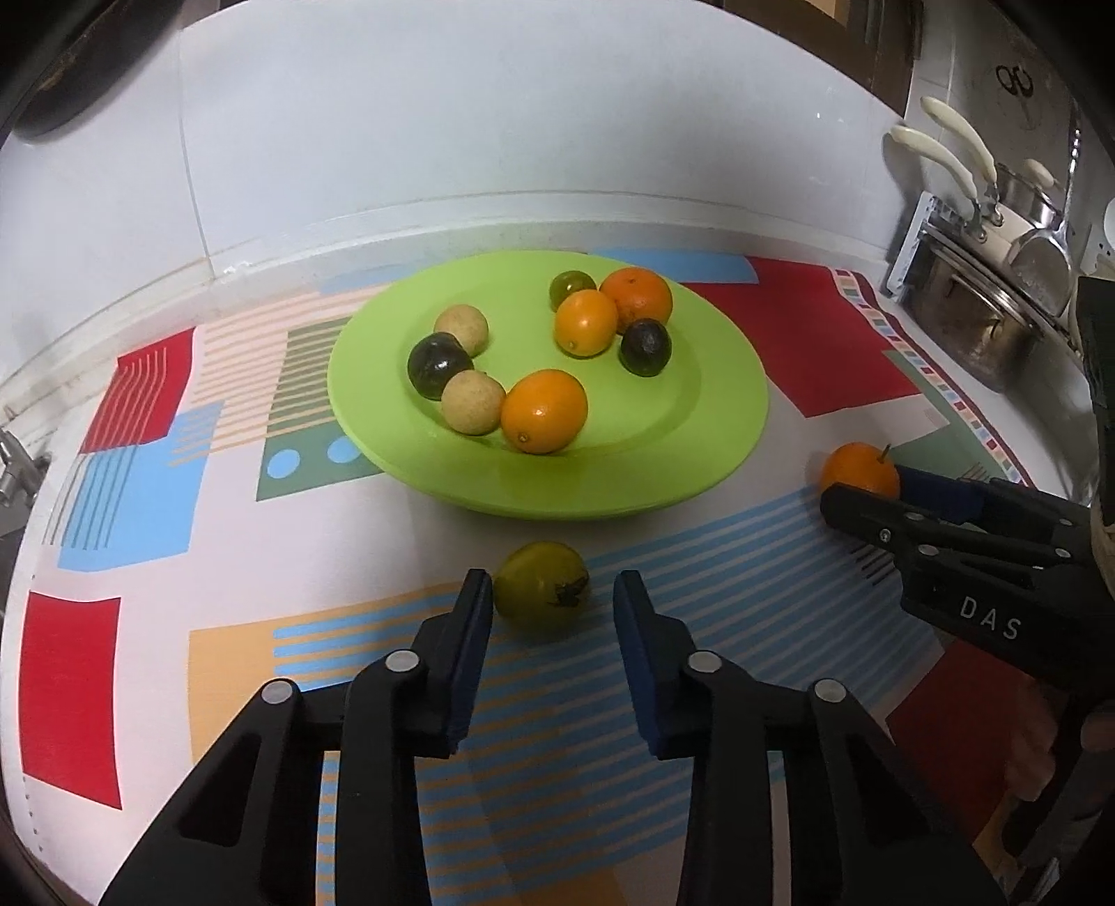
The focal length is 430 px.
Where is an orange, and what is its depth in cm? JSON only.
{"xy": [543, 413], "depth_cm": 15.2}
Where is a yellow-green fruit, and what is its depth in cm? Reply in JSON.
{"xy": [540, 589], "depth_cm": 11.2}
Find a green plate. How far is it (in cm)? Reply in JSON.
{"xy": [656, 442], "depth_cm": 17.2}
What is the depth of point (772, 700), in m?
0.07
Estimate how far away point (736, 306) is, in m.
0.28
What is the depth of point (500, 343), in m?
0.22
